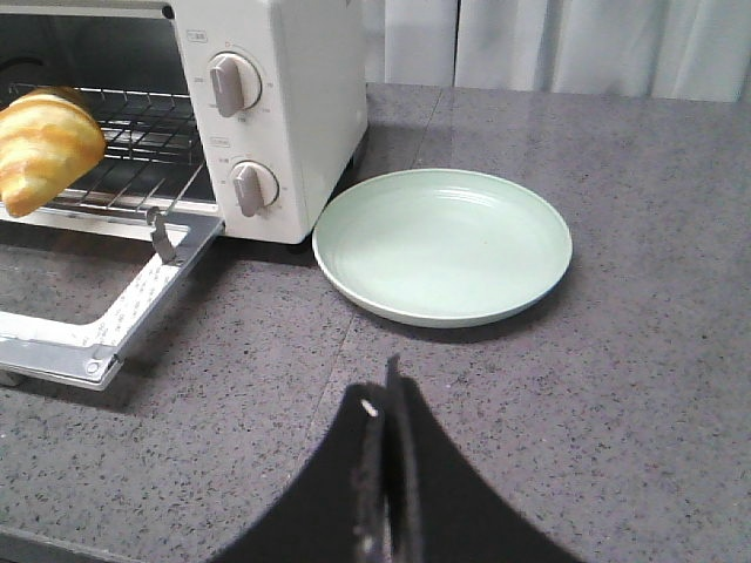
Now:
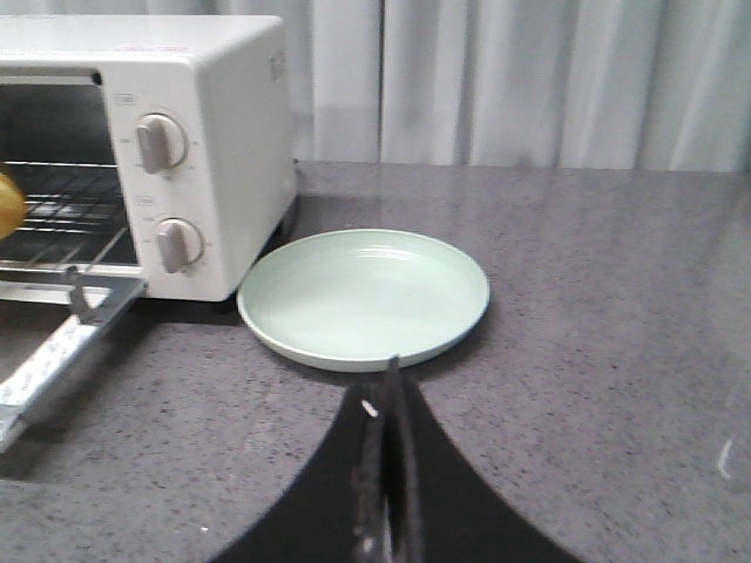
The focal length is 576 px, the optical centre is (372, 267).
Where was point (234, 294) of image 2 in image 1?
[308, 237]
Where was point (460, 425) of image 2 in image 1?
[537, 390]
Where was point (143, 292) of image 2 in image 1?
[221, 231]
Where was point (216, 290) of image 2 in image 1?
[291, 233]
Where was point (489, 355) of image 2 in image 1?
[569, 315]
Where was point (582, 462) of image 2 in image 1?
[664, 438]
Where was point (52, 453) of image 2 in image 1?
[144, 389]
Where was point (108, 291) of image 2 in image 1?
[188, 229]
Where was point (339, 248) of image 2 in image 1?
[414, 188]
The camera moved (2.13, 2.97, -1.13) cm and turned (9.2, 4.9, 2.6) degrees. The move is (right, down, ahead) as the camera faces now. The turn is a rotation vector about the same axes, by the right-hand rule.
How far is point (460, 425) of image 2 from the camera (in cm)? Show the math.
In image 1: (537, 390)
Lens distortion: small
Without the rotation = (537, 390) rotated by (-9.2, -4.9, -2.6) degrees = (499, 480)
Parallax in y = 480 - 425 = 55 px
Pixels from centre = 480 - 267 = 213 px
Depth = (focal length * move down - pixels from centre * move ahead) / parallax = (576 * 2.97 - 213 * (-1.13)) / 55 = (1710.72 - (-240.69)) / 55 = 1951.41 / 55 = 35.5 cm
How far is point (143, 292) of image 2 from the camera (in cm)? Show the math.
In image 1: (221, 231)
Lens distortion: small
Without the rotation = (221, 231) rotated by (-9.2, -4.9, -2.6) degrees = (167, 332)
Parallax in y = 332 - 292 = 40 px
Pixels from centre = 332 - 267 = 65 px
Depth = (focal length * move down - pixels from centre * move ahead) / parallax = (576 * 2.97 - 65 * (-1.13)) / 40 = (1710.72 - (-73.45)) / 40 = 1784.17 / 40 = 44.6 cm
